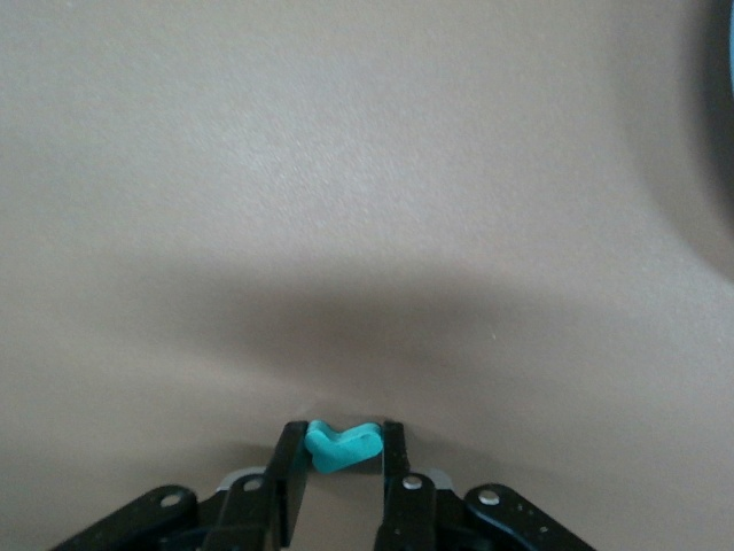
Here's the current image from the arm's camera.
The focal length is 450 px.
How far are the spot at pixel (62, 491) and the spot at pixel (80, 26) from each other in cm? Approximately 16 cm
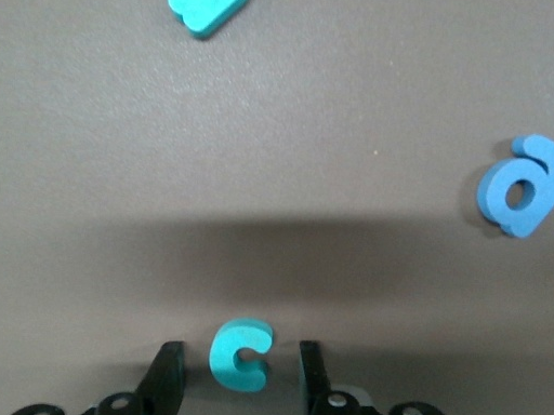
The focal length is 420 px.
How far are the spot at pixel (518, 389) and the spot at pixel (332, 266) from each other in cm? Approximately 9 cm
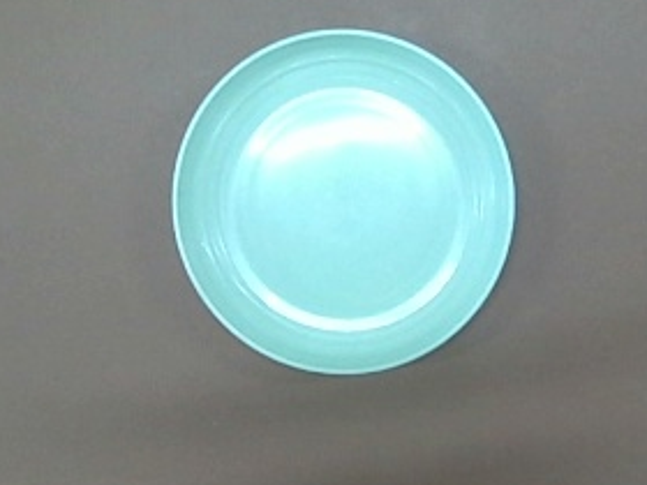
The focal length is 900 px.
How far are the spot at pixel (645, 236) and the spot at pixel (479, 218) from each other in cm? Approximately 10 cm
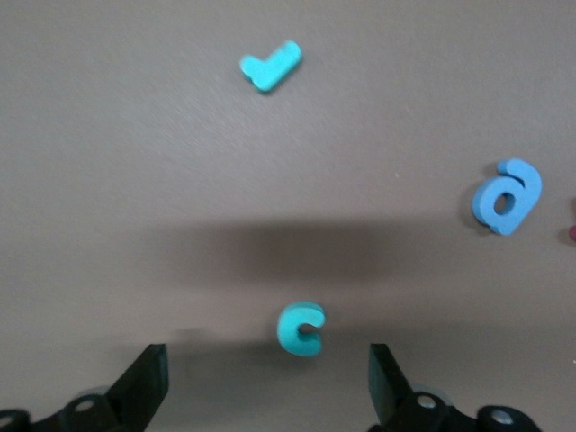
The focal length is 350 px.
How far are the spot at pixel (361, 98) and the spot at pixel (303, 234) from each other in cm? Approximately 7 cm
